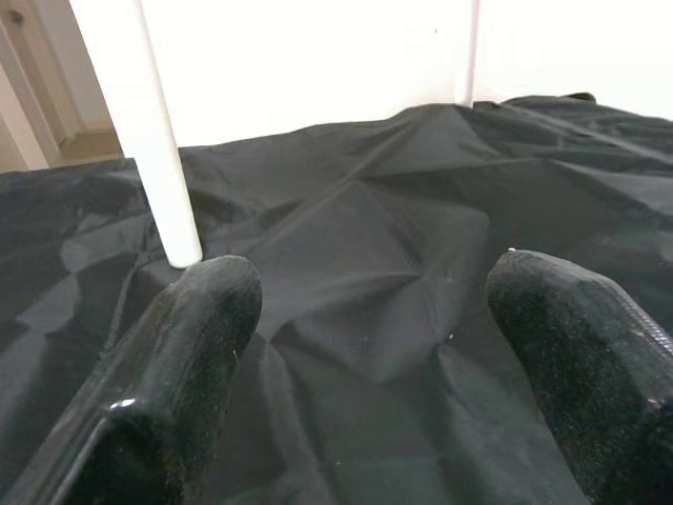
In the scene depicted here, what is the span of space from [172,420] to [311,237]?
0.21 meters

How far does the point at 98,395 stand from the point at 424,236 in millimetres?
231

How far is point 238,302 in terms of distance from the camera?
0.09 meters

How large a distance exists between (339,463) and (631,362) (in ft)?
0.34

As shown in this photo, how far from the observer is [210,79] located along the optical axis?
501mm

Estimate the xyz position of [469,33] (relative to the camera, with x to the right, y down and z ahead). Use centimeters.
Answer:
(18.3, -31.4, 62.3)

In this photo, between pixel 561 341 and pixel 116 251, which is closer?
pixel 561 341

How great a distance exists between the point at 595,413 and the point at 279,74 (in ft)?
1.77

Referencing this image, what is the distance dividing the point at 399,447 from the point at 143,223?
0.753 ft

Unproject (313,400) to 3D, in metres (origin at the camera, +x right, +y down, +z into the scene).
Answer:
(-0.011, 0.055, 0.159)

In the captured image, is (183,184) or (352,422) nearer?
(352,422)

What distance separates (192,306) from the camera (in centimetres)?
7.2

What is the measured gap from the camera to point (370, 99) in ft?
1.96

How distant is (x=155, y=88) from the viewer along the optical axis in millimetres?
224

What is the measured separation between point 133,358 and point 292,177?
1.054 ft

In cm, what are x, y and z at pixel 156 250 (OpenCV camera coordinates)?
(-11.6, 0.1, 26.7)

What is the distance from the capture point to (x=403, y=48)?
59.1 cm

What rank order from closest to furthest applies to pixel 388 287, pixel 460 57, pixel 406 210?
1. pixel 388 287
2. pixel 406 210
3. pixel 460 57

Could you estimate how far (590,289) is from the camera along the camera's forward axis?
7.2cm

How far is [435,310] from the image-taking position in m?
0.20

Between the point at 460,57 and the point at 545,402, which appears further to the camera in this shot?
the point at 460,57

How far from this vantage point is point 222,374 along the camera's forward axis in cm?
7.6

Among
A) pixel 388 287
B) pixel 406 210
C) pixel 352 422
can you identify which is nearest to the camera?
pixel 352 422
